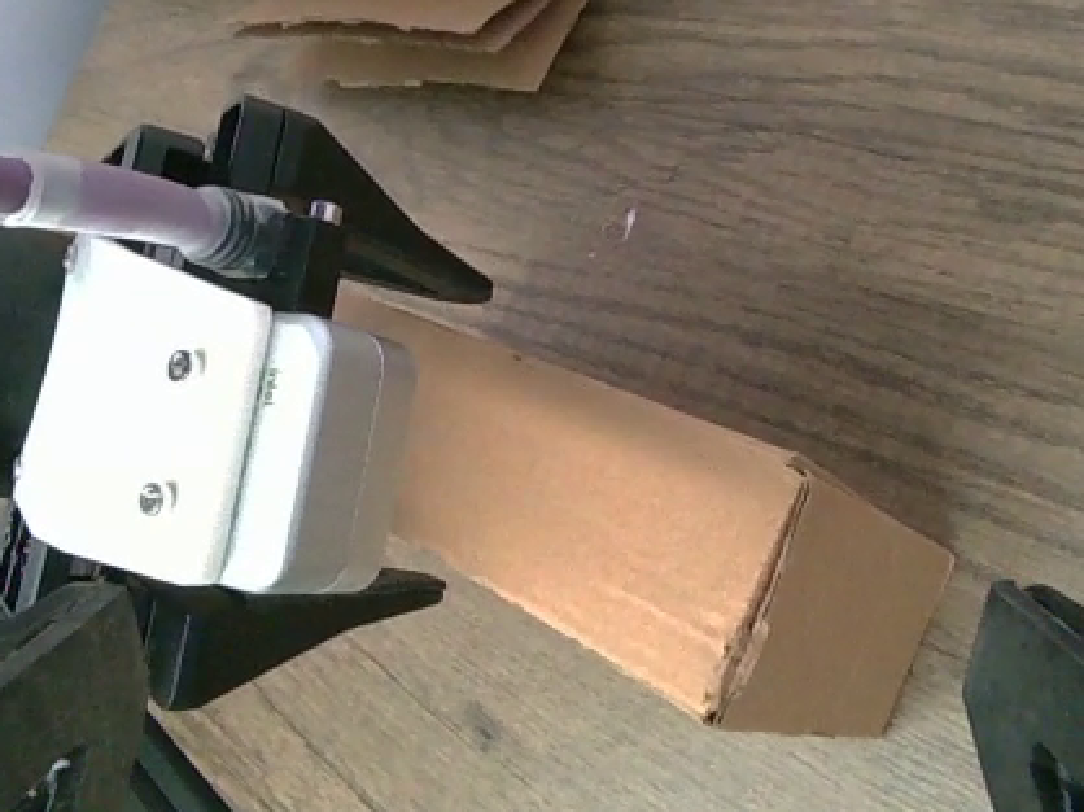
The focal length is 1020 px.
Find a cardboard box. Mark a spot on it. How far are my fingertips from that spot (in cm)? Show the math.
Where the fingertips would meet: at (556, 645), depth ~ 9.5 cm
Cardboard box: at (680, 546), depth ~ 19.9 cm
Ahead = object depth - fingertip depth = 19.9 - 9.5 = 10.4 cm
Right of the fingertips ~ 2.6 cm
Down from the fingertips ~ 1.8 cm
Distance = sqrt(ahead**2 + right**2 + down**2) = sqrt(10.4**2 + 2.6**2 + 1.8**2) = 10.9 cm
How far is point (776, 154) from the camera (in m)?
0.326
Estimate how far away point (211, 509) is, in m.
0.146
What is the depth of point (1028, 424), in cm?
25.5
